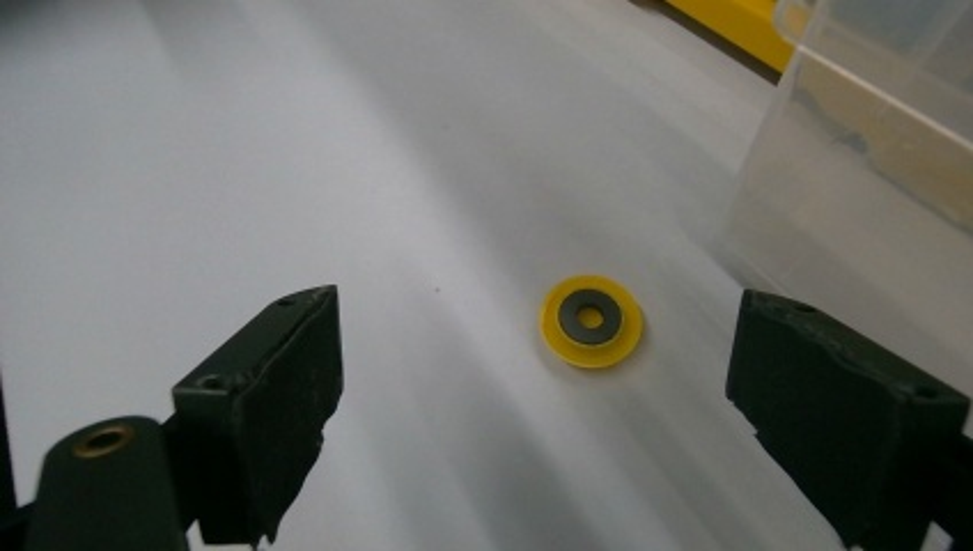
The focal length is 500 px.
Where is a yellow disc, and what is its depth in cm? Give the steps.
Location: (593, 357)
Edges: (555, 286), (625, 356)
Size in pixels = sqrt((625 - 555)**2 + (356 - 286)**2) = 99 px
Real size ~ 2.9 cm
Depth = focal length * real size / size in pixels = 500 * 2.9 / 99 = 14.6 cm
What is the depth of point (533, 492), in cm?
12.9
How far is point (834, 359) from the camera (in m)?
0.070
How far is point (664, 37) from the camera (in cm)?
21.2
